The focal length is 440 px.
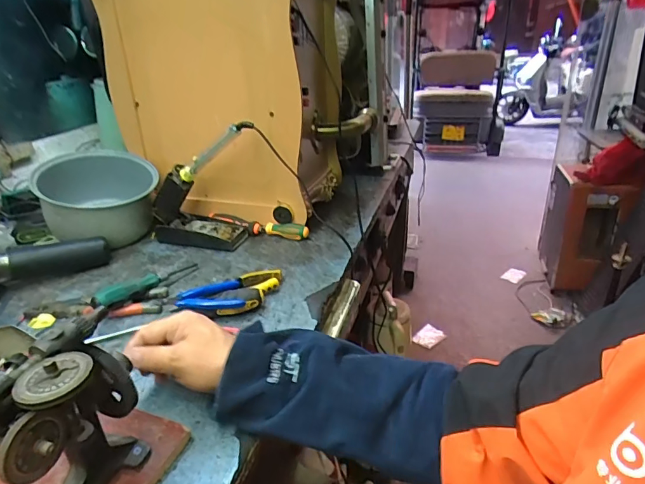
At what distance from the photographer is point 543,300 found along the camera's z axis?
2032 millimetres

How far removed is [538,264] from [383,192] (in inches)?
63.22

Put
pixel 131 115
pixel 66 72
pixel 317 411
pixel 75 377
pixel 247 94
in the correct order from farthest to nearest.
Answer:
pixel 66 72 > pixel 131 115 > pixel 247 94 > pixel 317 411 > pixel 75 377

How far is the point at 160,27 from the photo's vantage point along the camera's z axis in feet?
2.549

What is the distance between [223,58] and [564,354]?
670 millimetres

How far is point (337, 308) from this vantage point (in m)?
0.688

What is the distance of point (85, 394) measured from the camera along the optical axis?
36.8 centimetres

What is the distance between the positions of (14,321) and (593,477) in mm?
706

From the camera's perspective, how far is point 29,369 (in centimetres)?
30.2

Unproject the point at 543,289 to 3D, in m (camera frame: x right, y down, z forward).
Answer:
(1.056, 0.226, 2.126)

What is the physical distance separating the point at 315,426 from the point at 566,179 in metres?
2.117

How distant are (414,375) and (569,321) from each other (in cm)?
171.3

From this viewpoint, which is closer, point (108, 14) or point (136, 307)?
point (136, 307)

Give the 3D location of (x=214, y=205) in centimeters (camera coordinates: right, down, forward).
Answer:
(-21.8, -7.4, 89.8)

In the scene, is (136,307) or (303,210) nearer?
(136,307)

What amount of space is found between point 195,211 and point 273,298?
33.8cm

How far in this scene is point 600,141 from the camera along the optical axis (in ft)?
6.901

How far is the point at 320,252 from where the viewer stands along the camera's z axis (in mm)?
798

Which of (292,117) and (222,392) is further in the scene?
(292,117)

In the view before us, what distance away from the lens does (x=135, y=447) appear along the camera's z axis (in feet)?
1.346

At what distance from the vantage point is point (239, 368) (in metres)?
0.432

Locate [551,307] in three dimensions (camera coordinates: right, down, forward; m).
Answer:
(1.004, 0.287, 1.944)

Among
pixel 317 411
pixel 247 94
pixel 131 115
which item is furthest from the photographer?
pixel 131 115
